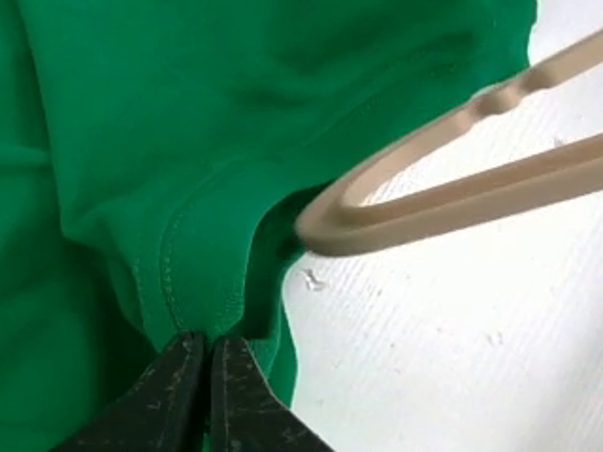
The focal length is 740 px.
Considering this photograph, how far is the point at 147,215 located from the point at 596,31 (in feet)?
0.714

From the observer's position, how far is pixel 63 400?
226 mm

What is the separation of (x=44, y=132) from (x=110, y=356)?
0.246 feet

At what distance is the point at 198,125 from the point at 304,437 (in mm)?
168

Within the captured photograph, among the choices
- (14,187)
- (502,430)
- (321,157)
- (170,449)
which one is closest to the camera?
(170,449)

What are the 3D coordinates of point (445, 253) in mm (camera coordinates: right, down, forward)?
(59, 12, 311)

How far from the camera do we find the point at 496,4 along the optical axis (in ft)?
0.903

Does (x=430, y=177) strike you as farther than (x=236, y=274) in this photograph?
Yes

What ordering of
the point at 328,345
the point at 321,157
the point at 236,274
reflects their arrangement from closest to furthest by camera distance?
the point at 236,274 → the point at 321,157 → the point at 328,345

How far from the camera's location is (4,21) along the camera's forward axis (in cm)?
22.8

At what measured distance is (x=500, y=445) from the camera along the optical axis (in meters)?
0.324

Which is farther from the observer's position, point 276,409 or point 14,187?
point 14,187

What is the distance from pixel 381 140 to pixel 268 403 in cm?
17.5

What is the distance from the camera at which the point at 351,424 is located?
30.4 cm

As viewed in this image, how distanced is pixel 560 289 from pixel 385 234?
0.177 metres

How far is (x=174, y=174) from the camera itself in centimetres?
23.2

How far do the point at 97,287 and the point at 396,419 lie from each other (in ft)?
0.472

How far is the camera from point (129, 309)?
22.3 centimetres

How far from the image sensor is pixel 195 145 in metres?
0.241

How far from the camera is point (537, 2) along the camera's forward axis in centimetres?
28.9

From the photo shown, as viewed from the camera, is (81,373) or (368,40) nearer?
(81,373)

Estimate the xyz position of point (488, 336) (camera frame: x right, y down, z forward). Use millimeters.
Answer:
(79, 47, 319)

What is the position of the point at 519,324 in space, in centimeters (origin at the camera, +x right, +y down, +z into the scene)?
(9.3, 4.3, 32.3)
